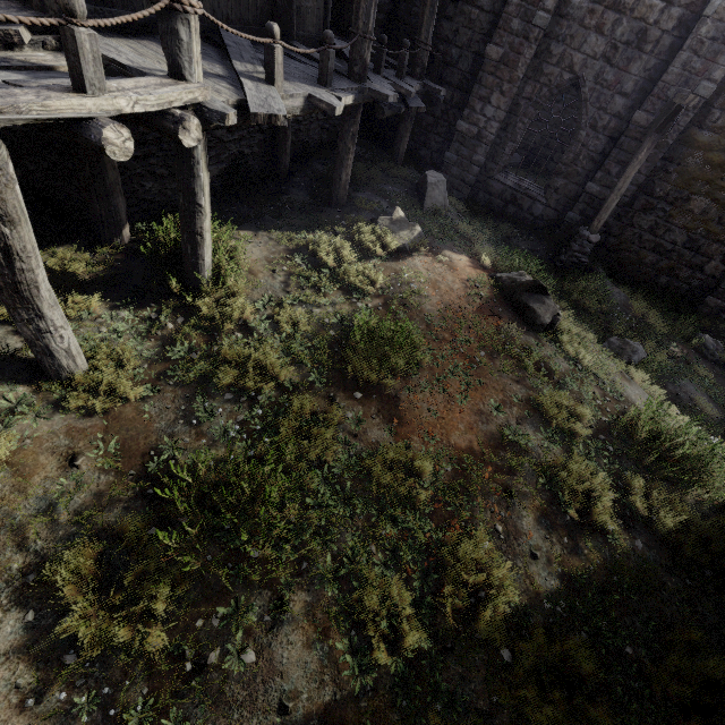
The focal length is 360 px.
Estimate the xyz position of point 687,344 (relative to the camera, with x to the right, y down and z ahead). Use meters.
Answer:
(9.99, -0.54, 11.16)

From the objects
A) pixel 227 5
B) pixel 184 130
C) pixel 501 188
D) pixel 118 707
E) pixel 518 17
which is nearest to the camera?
pixel 118 707

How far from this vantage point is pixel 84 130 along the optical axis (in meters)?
3.39

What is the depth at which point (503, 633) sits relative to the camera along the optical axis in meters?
3.84

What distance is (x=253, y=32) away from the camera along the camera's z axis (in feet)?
23.9

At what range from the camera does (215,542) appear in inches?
156

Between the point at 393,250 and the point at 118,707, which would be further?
the point at 393,250

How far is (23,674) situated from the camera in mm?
2992

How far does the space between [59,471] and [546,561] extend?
580 cm

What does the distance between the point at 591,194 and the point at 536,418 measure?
32.0 feet

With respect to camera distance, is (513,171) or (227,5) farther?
(513,171)

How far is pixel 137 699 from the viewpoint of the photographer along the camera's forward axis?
3094 millimetres

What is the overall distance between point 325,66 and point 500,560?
26.8 feet

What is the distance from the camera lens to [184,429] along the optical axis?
4699mm

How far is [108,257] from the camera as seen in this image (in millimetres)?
6148

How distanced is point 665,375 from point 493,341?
5666mm

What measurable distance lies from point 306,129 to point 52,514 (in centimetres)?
1096

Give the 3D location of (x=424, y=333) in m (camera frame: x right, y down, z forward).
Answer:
(1.17, -0.55, 6.85)

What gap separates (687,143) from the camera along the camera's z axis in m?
10.5

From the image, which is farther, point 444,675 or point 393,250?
point 393,250

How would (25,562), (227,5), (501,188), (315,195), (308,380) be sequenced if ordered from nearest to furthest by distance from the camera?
(25,562) → (308,380) → (227,5) → (315,195) → (501,188)

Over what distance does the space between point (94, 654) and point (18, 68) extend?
5904 mm

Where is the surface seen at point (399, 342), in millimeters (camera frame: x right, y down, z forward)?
(611, -329, 6020)
